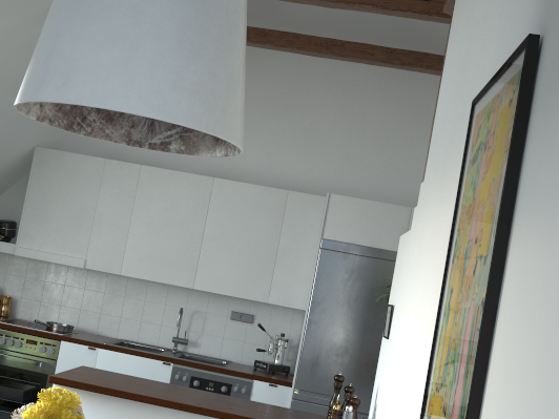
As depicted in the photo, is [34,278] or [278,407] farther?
[34,278]

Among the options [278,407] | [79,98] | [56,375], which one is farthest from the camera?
[278,407]

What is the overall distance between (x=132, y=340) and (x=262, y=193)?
169 centimetres

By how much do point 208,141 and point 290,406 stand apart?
427 cm

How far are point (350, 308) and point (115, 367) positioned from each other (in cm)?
183

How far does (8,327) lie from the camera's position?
7.07m

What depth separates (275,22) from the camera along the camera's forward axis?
8.00m

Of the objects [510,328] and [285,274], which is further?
[285,274]

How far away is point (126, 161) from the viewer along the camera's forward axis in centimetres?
792

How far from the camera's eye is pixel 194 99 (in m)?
2.52

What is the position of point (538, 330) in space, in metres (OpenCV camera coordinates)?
(0.51, 0.24, 1.91)

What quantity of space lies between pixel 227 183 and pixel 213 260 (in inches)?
24.7

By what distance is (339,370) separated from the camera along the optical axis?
6945mm

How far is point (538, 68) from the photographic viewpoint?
7.82 feet

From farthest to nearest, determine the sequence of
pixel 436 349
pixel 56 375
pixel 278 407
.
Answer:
pixel 278 407, pixel 56 375, pixel 436 349

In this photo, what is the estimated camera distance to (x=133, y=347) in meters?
7.72

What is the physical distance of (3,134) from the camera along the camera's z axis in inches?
267

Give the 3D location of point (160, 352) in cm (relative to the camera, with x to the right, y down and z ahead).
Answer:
(-99, 119, 771)

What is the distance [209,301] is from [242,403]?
106 inches

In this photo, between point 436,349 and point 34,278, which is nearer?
point 436,349

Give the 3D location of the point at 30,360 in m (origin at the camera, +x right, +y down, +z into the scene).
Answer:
(-1.90, 1.16, 7.00)

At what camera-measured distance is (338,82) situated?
26.0ft

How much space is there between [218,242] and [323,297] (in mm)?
978
